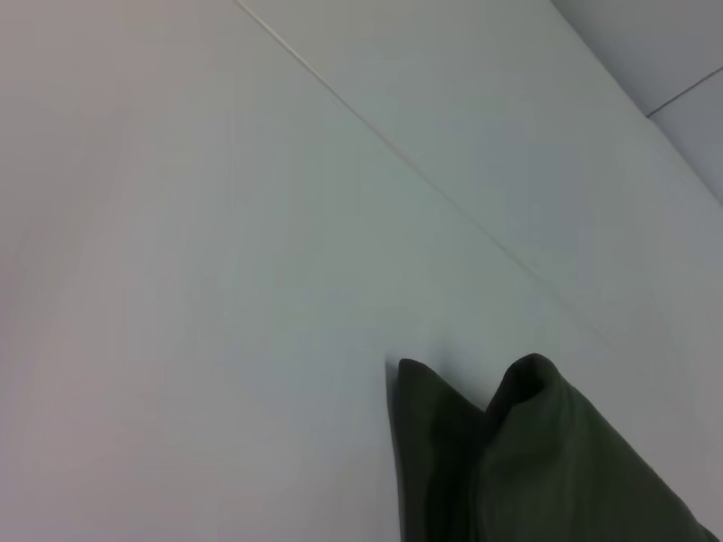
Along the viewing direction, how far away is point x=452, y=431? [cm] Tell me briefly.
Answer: Somewhere near 25.6cm.
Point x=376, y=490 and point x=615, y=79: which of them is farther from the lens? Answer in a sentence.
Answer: Point x=615, y=79 lies farther out.
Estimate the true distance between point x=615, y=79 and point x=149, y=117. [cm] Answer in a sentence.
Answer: I'd say 83.6cm.
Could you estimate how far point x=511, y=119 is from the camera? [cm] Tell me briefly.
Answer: Approximately 53.0cm.
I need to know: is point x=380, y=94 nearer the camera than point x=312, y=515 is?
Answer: No.
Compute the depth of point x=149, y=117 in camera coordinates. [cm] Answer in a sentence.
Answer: The camera is 23.4cm from point x=149, y=117.
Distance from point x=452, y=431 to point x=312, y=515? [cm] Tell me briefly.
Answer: Best guess: 7.5cm.
